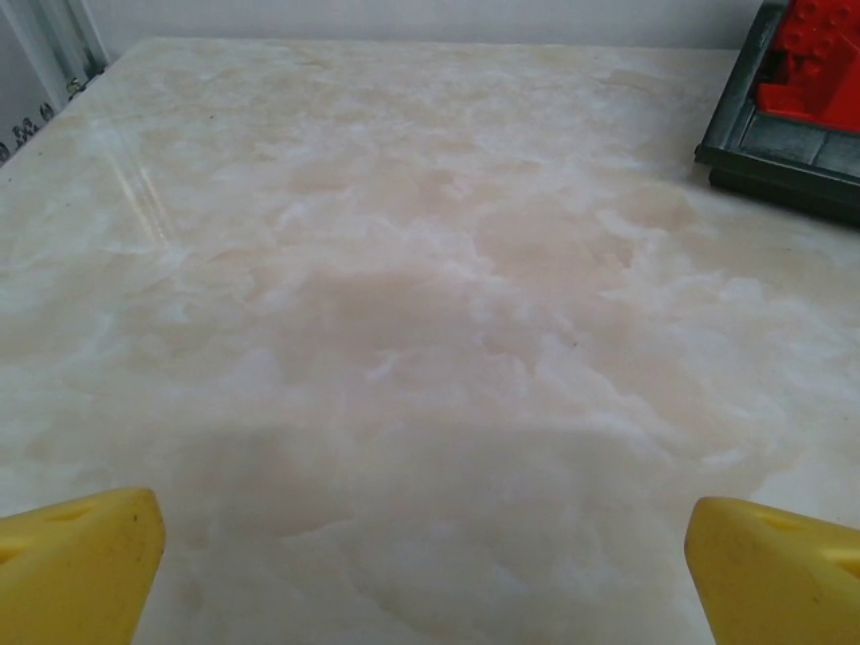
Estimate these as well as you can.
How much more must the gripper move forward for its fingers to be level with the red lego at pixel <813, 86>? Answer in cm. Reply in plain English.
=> Measured along the approach axis, the fingertips are short of the red lego at pixel <813, 86> by 20 cm.
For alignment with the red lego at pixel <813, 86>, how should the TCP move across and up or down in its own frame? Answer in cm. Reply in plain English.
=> The in-plane displacement from the gripper axis to the red lego at pixel <813, 86> amounts to 18 cm to the right and 7 cm up.
